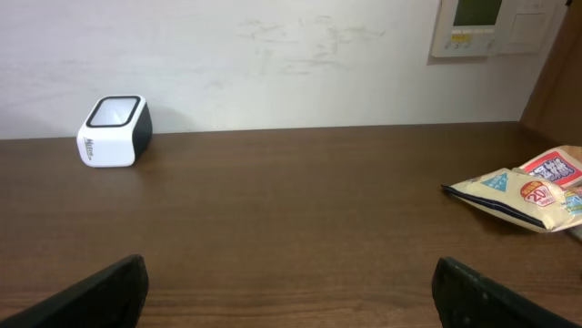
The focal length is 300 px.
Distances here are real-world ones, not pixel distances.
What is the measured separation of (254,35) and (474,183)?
1.431ft

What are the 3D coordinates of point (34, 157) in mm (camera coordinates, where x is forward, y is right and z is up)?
(532, -464, 10)

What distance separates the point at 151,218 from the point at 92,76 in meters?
0.36

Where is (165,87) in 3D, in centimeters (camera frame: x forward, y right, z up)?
(57.9, -24.3, 14.9)

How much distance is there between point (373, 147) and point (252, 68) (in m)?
0.28

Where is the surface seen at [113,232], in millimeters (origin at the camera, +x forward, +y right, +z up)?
(359, -214, -85)

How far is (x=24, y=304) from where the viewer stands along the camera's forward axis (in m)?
0.27

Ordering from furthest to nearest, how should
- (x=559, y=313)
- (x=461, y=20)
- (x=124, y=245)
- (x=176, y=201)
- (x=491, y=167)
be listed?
(x=461, y=20) → (x=491, y=167) → (x=176, y=201) → (x=124, y=245) → (x=559, y=313)

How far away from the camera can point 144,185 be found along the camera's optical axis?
44.9 cm

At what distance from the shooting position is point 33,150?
55.5cm

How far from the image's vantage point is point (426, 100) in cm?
62.6

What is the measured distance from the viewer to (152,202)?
0.41 metres

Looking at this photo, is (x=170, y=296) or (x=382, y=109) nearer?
(x=170, y=296)

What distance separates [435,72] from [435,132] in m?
0.12

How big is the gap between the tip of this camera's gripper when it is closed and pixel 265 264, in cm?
23.2

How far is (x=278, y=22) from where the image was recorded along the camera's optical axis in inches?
21.14

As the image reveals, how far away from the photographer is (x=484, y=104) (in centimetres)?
63.8

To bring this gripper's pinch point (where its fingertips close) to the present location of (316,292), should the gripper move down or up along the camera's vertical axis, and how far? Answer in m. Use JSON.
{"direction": "down", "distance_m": 0.089}

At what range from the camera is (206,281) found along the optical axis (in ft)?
0.97

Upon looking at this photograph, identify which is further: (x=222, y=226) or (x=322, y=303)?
(x=222, y=226)

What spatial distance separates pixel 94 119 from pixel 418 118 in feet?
2.08

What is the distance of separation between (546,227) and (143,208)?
1.562 feet

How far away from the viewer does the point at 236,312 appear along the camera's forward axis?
0.27 meters

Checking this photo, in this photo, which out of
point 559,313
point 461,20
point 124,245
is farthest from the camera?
point 461,20

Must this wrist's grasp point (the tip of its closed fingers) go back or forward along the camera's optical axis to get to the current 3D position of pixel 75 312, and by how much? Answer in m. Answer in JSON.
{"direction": "back", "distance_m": 0.030}

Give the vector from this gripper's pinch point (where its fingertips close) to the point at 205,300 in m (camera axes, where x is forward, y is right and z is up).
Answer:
(0.182, -0.078, -0.095)

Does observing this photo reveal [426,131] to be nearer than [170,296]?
No
